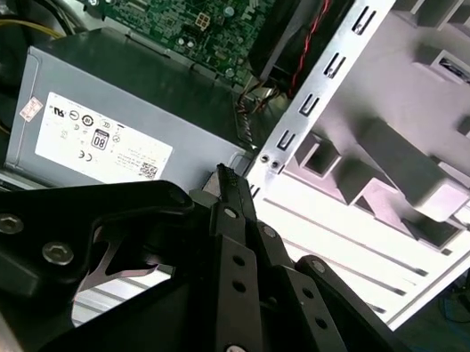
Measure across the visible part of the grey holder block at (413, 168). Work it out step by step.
Physical size ~ 3.2 cm
Edges: (397, 188), (425, 155)
Apparent size = sqrt((425 - 397)**2 + (188 - 155)**2) = 43 px
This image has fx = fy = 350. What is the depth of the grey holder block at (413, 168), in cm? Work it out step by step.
Distance from the camera = focal length * physical size / apparent size = 350 * 3.2 / 43 = 26.0 cm
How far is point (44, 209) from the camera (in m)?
0.09
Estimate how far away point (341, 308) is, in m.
0.10
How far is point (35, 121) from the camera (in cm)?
20.9
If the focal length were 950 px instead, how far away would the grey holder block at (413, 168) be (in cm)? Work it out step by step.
Distance from the camera = focal length * physical size / apparent size = 950 * 3.2 / 43 = 70.7 cm
